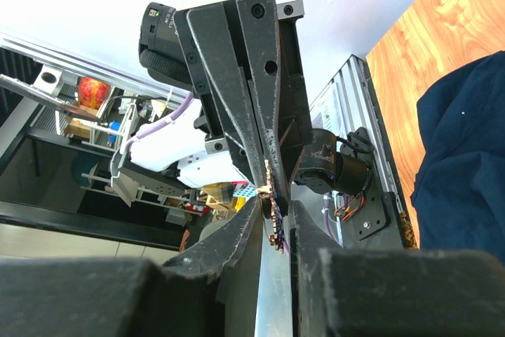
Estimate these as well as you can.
[INFO] tool tip to the cloth seen at 502,112 along axis (centimeters): 17.5
[INFO] the cloth seen at 502,112 side-to-side offset (centimeters; use signs: + is right): 24.2
